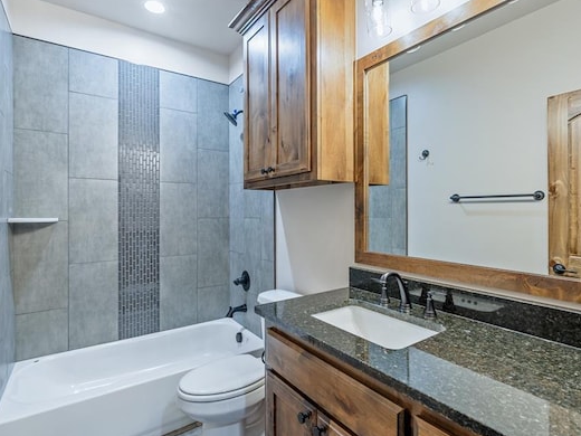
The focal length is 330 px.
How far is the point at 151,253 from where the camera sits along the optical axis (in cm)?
262

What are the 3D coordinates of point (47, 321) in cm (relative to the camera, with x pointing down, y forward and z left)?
(69, 226, 162)

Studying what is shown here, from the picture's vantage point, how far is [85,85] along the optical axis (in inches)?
92.5

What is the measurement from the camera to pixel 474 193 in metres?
1.17

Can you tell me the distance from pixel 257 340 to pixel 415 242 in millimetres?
1602

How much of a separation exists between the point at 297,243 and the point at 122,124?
1615 millimetres

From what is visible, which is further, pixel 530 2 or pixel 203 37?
pixel 203 37

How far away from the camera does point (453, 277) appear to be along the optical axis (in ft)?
3.89

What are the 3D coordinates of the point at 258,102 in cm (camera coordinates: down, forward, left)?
(-64, 181, 17)

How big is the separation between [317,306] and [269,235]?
112cm

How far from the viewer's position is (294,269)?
2.10 metres

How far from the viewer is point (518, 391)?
0.65 meters

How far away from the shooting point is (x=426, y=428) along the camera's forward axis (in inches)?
26.6

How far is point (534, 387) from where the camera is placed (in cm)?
67

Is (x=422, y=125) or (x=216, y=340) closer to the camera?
(x=422, y=125)

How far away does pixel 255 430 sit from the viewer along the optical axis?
184 cm

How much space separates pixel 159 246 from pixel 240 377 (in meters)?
1.32

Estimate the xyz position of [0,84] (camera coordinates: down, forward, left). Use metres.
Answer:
(-0.72, 1.79, 1.55)

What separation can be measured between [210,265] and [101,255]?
2.74 feet

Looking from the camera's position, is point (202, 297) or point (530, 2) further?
point (202, 297)

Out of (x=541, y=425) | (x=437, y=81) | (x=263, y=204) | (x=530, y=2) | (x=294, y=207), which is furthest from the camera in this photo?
(x=263, y=204)

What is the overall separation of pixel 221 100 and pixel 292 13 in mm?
1521

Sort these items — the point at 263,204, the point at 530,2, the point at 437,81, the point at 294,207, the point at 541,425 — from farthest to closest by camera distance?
the point at 263,204, the point at 294,207, the point at 437,81, the point at 530,2, the point at 541,425
